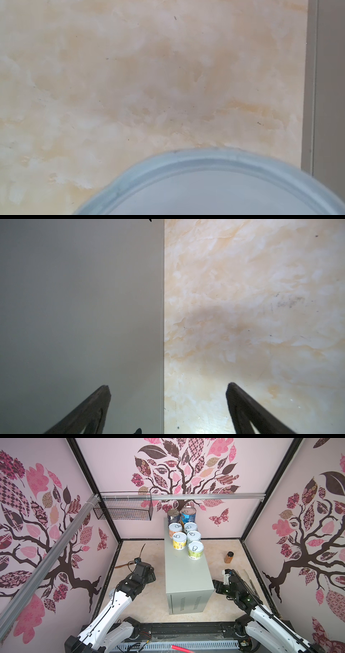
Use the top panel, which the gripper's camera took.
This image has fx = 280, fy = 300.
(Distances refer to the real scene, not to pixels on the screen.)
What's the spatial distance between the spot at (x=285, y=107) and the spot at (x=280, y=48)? 6.9 cm or so.
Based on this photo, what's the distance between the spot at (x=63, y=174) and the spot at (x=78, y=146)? Estimated: 2.6 cm.
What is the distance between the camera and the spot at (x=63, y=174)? 27.9 cm, roughly.
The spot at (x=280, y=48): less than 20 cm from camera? no
